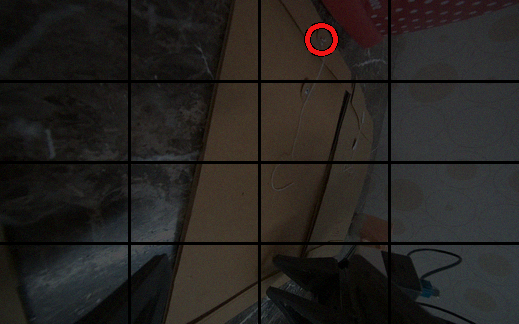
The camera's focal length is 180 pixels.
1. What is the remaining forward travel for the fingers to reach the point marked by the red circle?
Roughly 198 millimetres.
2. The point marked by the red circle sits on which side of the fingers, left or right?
Confirmed: right.
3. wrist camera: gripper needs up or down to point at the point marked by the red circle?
Direction: up.
